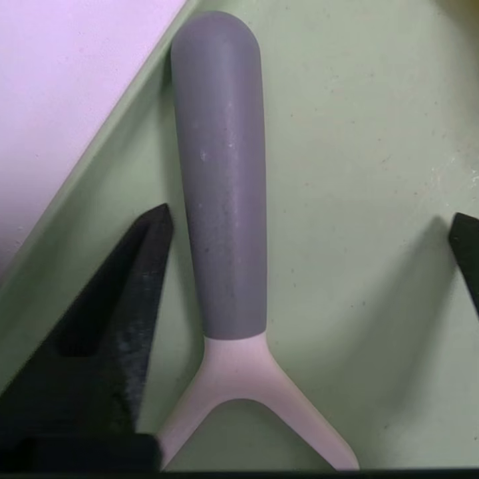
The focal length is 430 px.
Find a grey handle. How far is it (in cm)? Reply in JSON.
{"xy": [216, 70], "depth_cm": 10.7}
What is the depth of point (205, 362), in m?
0.127
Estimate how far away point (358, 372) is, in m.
0.131
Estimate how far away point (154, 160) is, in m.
0.128
